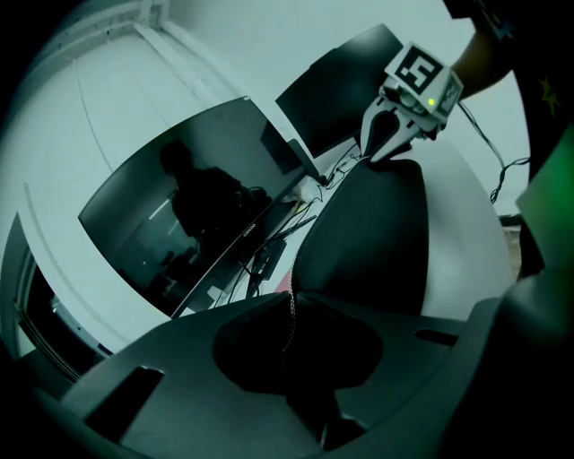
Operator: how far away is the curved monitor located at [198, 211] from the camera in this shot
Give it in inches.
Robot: 11.5 inches
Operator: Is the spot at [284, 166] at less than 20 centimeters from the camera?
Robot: no
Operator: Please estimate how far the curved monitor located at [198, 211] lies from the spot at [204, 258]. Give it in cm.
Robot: 11.7 centimeters
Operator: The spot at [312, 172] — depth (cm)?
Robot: 65.1 centimeters
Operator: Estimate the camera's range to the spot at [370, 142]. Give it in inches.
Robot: 7.4 inches
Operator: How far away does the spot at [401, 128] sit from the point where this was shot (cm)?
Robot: 13.9 centimeters
